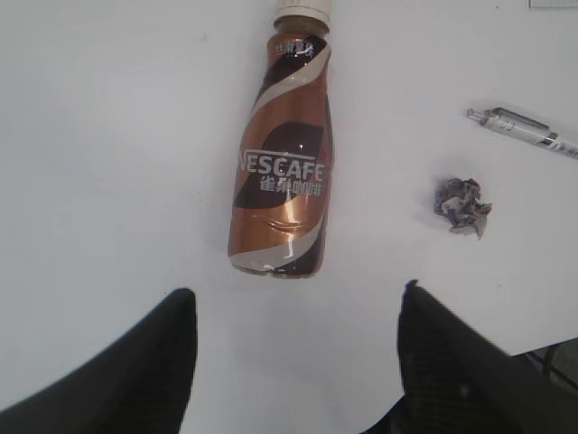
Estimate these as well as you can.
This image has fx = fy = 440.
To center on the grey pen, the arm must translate right.
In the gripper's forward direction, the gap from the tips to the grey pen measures 20 cm.
